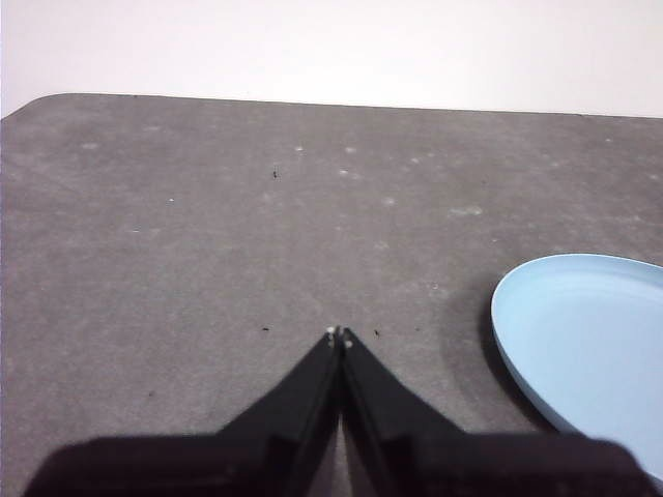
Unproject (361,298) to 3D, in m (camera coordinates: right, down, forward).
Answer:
(0.015, 0.035, 0.337)

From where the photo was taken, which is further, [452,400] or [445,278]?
[445,278]

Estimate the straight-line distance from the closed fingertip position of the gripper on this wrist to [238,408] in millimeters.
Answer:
142

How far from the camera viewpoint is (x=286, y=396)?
9.1cm

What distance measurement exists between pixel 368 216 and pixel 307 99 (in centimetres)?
36.7

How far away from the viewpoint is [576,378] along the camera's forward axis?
11.11 inches

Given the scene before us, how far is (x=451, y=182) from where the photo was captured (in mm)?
523

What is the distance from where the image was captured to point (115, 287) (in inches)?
12.82

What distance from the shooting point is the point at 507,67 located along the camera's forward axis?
29.20 inches

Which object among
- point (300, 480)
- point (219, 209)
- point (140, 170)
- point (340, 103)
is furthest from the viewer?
point (340, 103)

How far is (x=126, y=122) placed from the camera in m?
0.602

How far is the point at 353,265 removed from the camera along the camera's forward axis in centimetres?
37.1

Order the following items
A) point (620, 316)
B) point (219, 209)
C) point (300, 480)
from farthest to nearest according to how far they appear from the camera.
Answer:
point (219, 209) → point (620, 316) → point (300, 480)

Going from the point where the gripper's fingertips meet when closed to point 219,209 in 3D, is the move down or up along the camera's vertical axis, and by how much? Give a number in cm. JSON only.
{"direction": "up", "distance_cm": 6.3}

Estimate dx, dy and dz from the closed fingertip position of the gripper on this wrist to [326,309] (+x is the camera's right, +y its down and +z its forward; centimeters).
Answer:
(-0.9, 1.4, 19.1)

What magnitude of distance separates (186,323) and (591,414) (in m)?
0.243

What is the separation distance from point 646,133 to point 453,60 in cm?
32.3

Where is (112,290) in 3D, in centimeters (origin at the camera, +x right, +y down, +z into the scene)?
(-15.5, 2.8, 32.3)

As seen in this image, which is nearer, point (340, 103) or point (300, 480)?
point (300, 480)

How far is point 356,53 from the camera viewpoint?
707 mm

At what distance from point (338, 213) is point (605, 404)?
0.260 metres

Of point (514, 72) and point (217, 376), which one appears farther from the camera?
point (514, 72)

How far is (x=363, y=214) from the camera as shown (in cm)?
44.3

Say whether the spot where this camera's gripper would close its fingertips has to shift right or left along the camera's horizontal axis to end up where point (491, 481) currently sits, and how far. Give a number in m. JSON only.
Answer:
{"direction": "right", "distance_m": 0.017}

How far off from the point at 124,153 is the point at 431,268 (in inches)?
14.26

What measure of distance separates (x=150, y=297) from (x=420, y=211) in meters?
0.258

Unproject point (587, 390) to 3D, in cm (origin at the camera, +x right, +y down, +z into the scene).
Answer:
(14.4, 8.2, 27.5)
